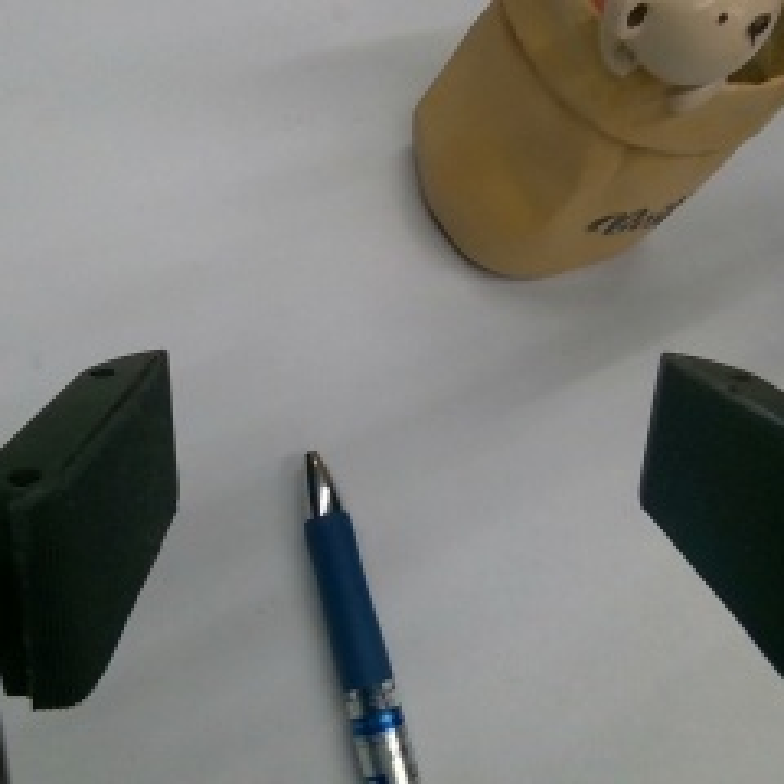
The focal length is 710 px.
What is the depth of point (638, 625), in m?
0.186
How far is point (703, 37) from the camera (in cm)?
12.9
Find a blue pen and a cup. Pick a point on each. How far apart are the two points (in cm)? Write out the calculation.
Blue pen: at (357, 628), depth ≈ 15.7 cm
Cup: at (589, 161), depth ≈ 16.7 cm
Difference across the image ≈ 12.0 cm
Depth difference = 16.7 − 15.7 = 1.0 cm
Distance = √(difference across the image² + depth difference²) = √(12.0² + 1.0²) = 12.0 cm
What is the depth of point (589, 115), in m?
0.158
